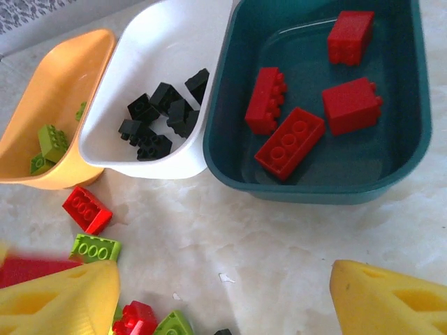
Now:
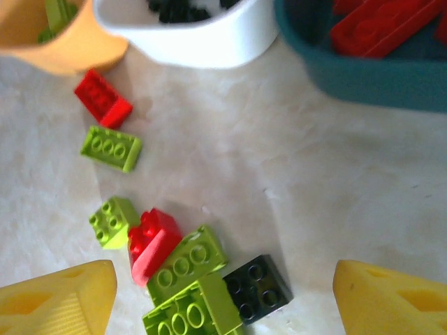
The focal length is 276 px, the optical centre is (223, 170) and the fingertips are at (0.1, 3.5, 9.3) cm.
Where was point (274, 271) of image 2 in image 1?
out of view
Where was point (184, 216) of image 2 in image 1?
[159, 304]
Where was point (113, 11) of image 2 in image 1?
[94, 149]
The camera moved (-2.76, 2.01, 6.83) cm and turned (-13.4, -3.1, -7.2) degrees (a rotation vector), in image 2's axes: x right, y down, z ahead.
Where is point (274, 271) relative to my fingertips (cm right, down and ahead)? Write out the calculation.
In image 1: out of view, so can't triangulate
Depth ≈ 17.0 cm
Right of the camera = (x - centre x) × depth / focal length = (274 - 223) × 17.0 / 276 = 3.1 cm
Down from the camera = (y - centre y) × depth / focal length = (271 - 170) × 17.0 / 276 = 6.2 cm
From the fingertips = (right, down, depth) - fingertips = (3.1, 6.2, 17.0) - (0.1, 3.5, 9.3) = (3.0, 2.7, 7.7) cm
Between the fingers? no
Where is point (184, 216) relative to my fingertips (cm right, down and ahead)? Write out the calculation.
In image 1: (159, 304)
Lens distortion: small, but the point shifts too little to triangulate reliably
Depth ≈ 22.0 cm
Right of the camera = (x - centre x) × depth / focal length = (184 - 223) × 22.0 / 276 = -3.1 cm
Down from the camera = (y - centre y) × depth / focal length = (216 - 170) × 22.0 / 276 = 3.7 cm
From the fingertips = (right, down, depth) - fingertips = (-3.1, 3.7, 22.0) - (0.1, 3.5, 9.3) = (-3.2, 0.2, 12.7) cm
Between the fingers? no
